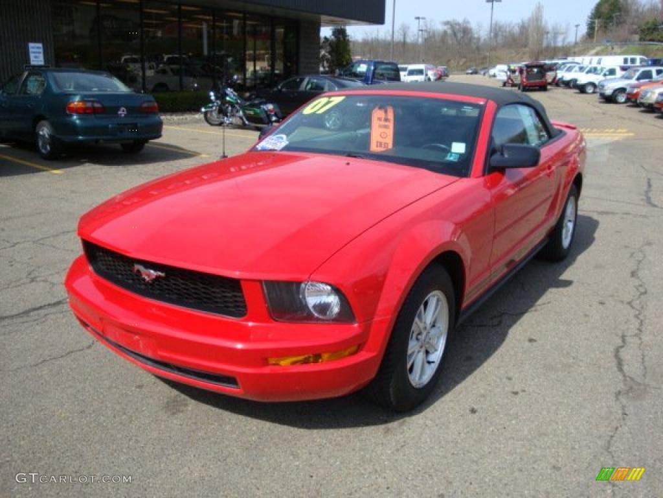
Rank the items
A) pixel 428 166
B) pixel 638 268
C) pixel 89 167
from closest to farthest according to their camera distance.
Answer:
pixel 428 166 → pixel 638 268 → pixel 89 167

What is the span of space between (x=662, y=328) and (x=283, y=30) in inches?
862

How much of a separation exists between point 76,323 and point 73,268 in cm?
85

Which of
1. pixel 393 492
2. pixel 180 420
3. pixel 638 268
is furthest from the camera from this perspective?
pixel 638 268

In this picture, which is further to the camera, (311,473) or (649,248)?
(649,248)

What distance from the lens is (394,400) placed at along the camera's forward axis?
2893mm

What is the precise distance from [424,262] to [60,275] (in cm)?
340

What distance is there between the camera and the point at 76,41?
53.7 feet

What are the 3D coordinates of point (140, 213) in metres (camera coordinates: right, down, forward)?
(-0.97, -0.18, 3.07)

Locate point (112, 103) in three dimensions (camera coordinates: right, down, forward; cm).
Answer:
(-361, -240, 998)

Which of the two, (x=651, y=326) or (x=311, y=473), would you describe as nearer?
(x=311, y=473)

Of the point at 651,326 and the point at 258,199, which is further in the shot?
the point at 651,326

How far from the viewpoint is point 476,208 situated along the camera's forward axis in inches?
134

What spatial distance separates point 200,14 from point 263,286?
64.1 ft

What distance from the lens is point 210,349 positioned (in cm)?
252

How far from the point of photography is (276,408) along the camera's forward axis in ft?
10.1

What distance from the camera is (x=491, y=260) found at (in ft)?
12.2

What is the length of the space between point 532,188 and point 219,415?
2.67 meters

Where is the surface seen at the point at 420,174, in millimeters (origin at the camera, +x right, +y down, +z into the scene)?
(519, -433, 3531)

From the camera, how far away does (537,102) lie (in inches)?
216

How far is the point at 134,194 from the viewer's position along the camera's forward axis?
3.46 m

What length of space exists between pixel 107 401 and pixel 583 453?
234cm

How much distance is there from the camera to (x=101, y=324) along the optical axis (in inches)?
114
